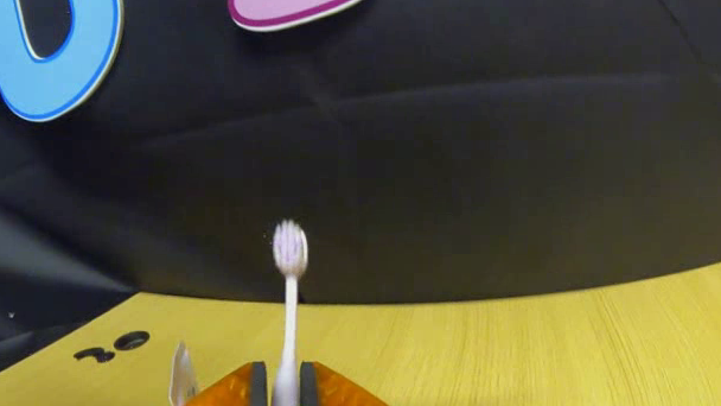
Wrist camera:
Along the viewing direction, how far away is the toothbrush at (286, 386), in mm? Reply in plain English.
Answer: About 124 mm.
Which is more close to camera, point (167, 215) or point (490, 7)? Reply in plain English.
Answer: Point (490, 7), by the look of it.
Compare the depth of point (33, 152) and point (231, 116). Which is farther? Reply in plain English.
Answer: Point (33, 152) is farther.
